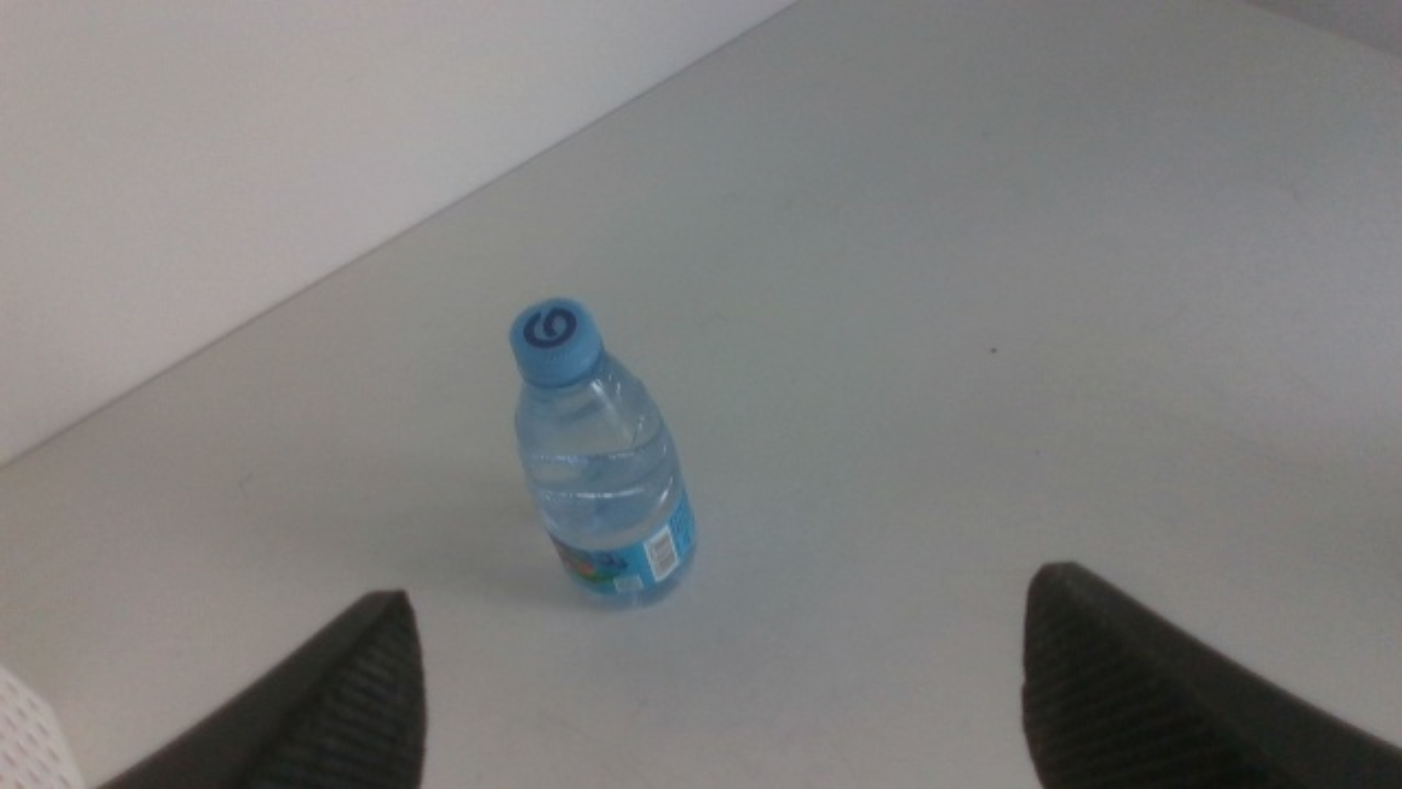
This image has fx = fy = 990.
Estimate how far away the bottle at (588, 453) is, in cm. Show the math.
Real size ≈ 5.8 cm
Opposite edges: (527, 479), (663, 424)
Size in pixels = √((663 − 527)² + (479 − 424)²) = 147 px
Distance from the camera = focal length × real size / size in pixels = 990 × 5.8 / 147 = 39.1 cm
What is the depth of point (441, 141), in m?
0.650
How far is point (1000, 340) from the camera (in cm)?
53.2
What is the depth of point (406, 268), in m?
0.649
